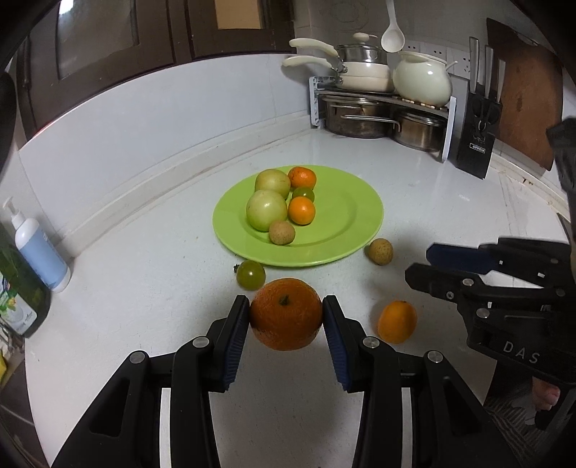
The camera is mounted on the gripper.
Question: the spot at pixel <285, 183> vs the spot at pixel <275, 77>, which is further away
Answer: The spot at pixel <275, 77>

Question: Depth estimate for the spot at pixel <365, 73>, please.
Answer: 0.407 m

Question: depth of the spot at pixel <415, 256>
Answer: 0.218 m

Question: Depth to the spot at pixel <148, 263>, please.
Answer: 0.249 m

